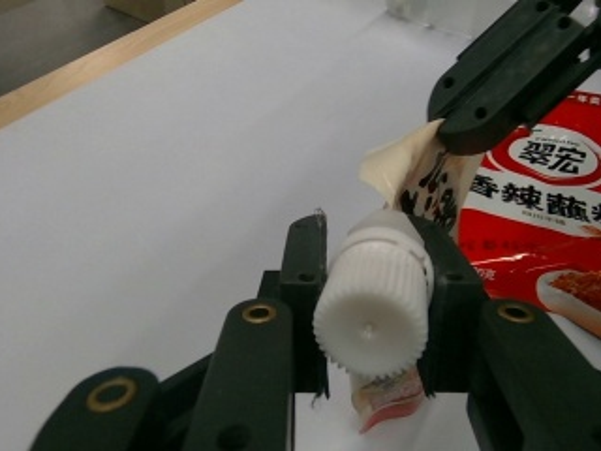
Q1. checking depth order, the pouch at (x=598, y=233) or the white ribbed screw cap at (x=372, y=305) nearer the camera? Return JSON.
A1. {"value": "white ribbed screw cap"}

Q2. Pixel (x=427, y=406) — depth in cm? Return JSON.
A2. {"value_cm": 19.8}

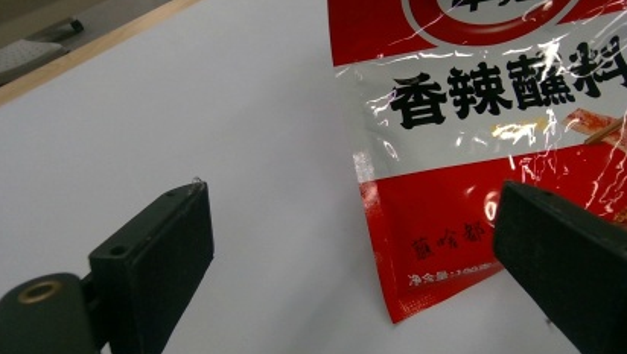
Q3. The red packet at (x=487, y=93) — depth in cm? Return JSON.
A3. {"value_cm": 15.3}

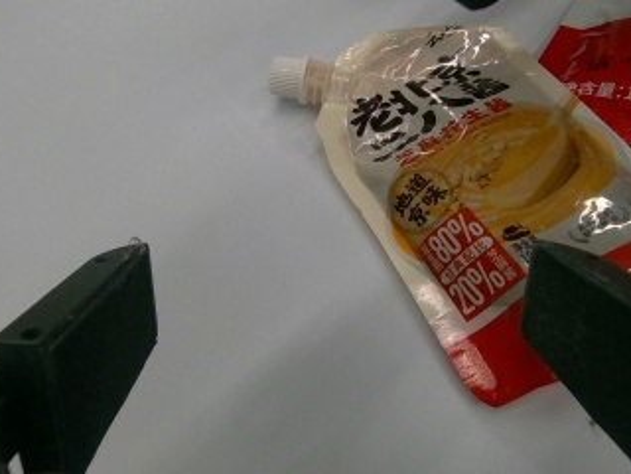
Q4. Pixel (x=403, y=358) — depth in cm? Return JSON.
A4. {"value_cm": 13.9}

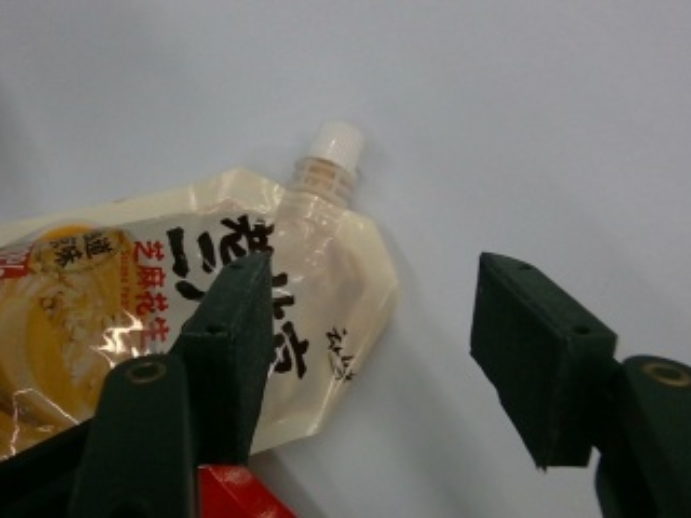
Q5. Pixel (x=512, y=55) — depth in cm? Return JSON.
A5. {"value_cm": 19.9}

